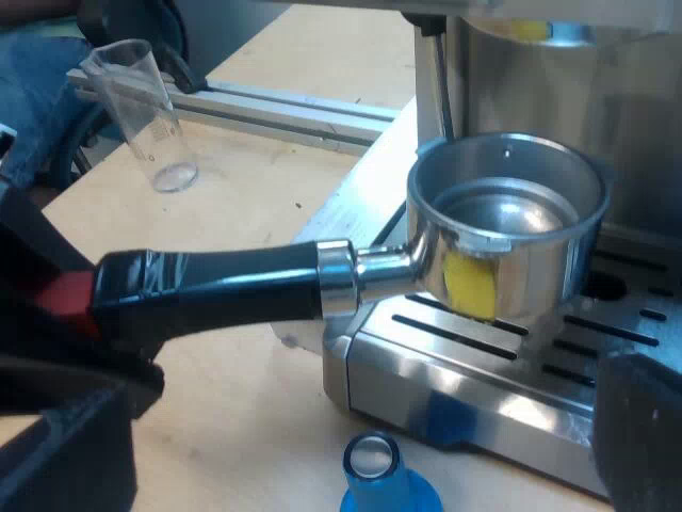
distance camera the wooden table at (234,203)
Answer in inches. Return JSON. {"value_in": 20.8}
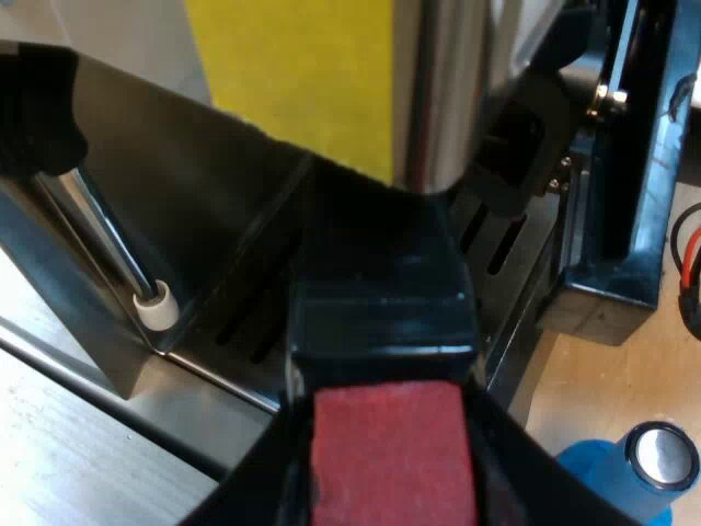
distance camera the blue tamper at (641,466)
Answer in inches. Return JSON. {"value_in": 8.6}
